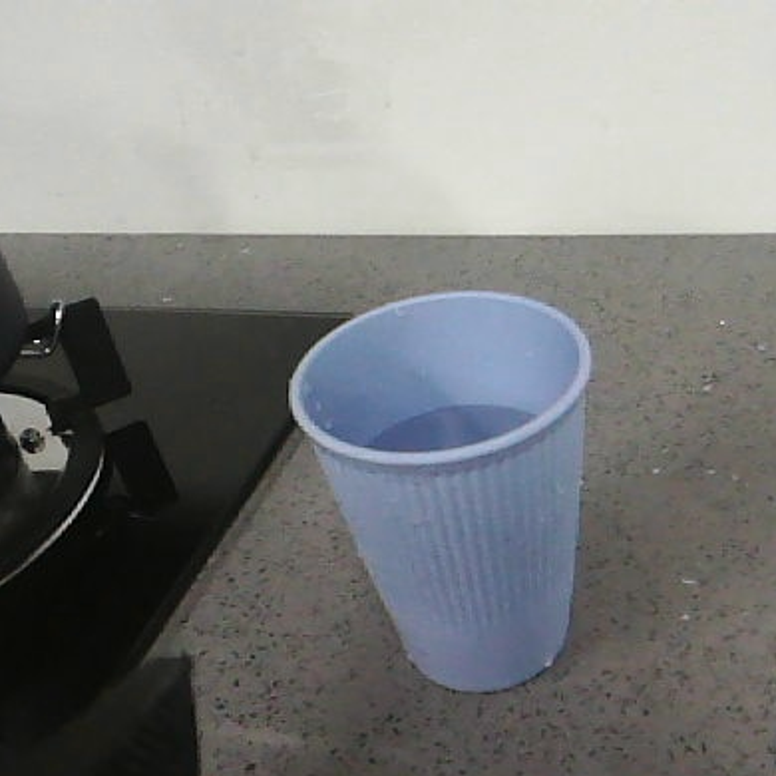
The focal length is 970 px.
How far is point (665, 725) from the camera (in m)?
0.29
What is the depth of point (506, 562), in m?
0.26
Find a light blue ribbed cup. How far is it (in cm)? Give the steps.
Location: (438, 406)
Edges: (404, 302), (564, 642)
Span in pixels = sqrt((564 - 404)**2 + (642 - 302)**2) = 376 px
Real span ~ 11.9 cm
Depth = focal length * real span / span in pixels = 970 * 11.9 / 376 = 30.7 cm
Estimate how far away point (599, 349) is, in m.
0.46
